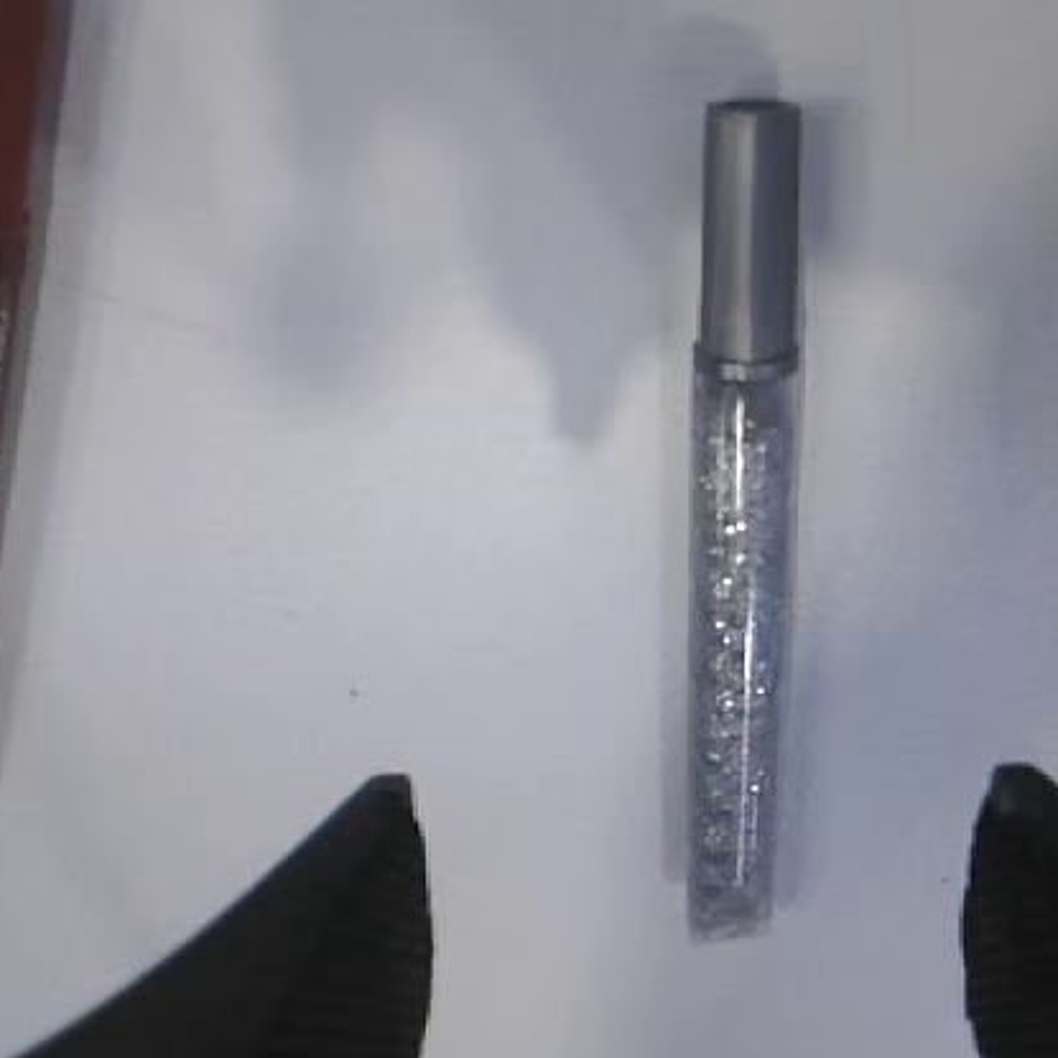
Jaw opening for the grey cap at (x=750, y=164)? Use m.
about 0.012 m
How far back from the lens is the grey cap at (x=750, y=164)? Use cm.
about 14.8 cm
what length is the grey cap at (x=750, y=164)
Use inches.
about 1.2 in
